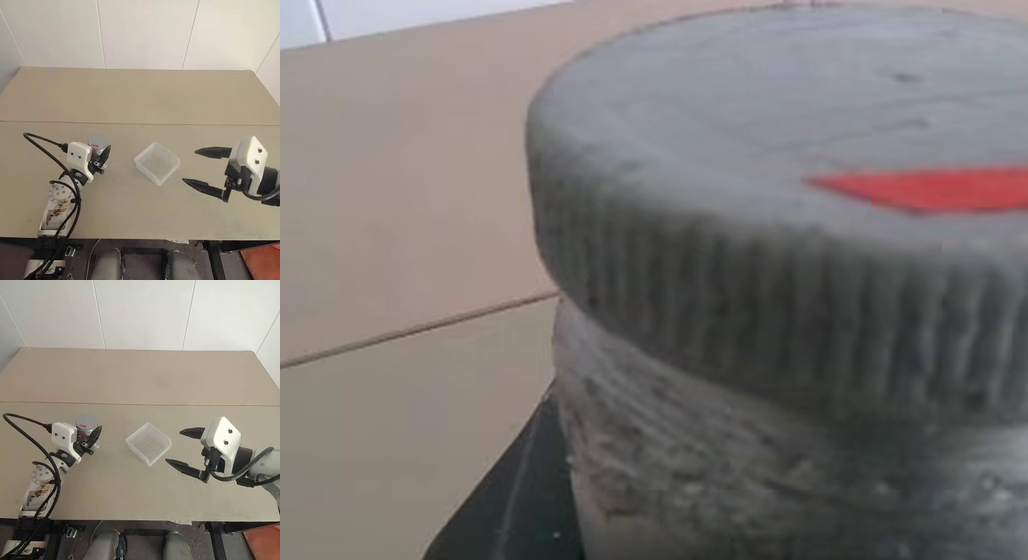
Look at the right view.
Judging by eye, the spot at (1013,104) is 6.0 centimetres from the camera.
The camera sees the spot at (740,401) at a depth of 5.3 centimetres.
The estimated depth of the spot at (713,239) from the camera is 5.0 centimetres.
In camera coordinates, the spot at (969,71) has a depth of 6.3 centimetres.
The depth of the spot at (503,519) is 6.9 centimetres.
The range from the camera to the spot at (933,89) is 6.1 centimetres.
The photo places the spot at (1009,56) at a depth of 6.6 centimetres.
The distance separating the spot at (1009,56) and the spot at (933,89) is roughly 0.9 centimetres.
